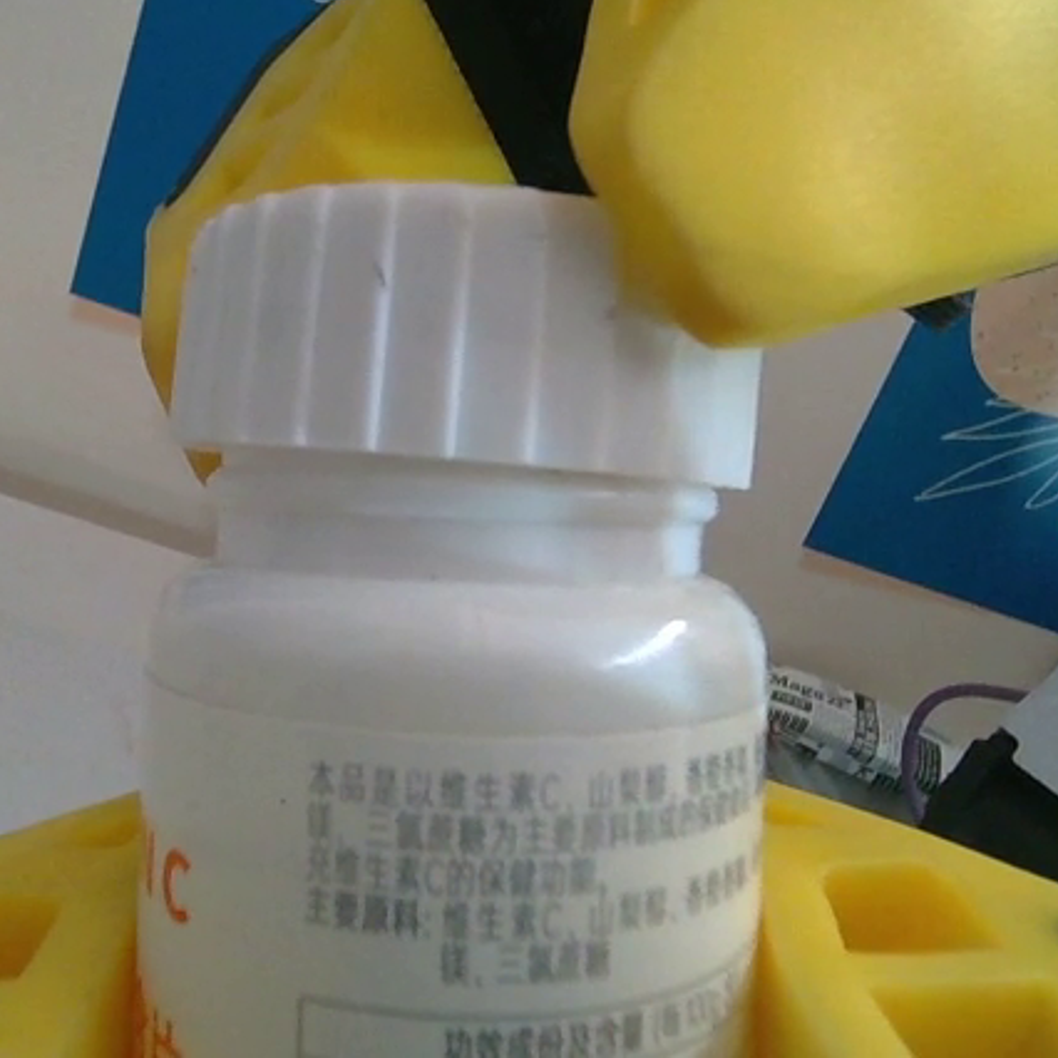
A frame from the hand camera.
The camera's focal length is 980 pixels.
Q1. At a 3.3 cm opening, is the cap @ (x=455, y=324) too wide for the gripper fingers? Format: JSON
A1. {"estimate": false}

Q2. Considering only the vertical axis of the image, is the white bottle @ (x=455, y=723) down or up from the cap @ (x=455, y=324)? Format: JSON
A2. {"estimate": "down"}

